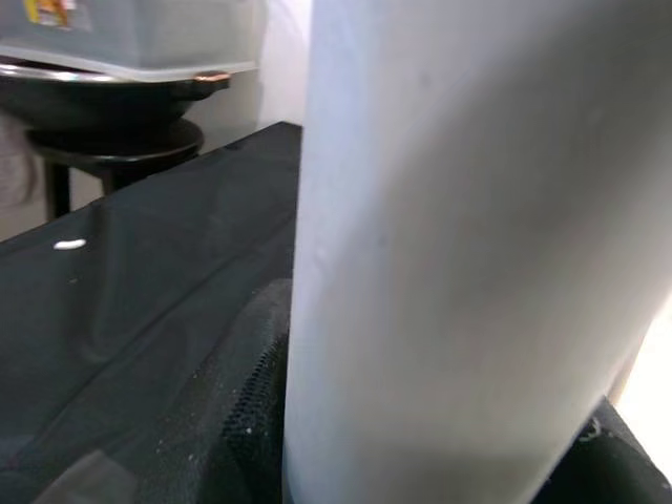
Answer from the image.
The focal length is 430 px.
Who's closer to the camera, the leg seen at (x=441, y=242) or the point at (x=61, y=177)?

leg seen at (x=441, y=242)

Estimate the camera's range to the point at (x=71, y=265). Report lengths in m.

0.345

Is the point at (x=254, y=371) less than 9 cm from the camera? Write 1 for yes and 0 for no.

1

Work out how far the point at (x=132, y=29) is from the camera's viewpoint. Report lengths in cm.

58.2

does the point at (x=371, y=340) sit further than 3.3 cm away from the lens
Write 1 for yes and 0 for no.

1

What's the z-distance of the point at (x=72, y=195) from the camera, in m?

0.834

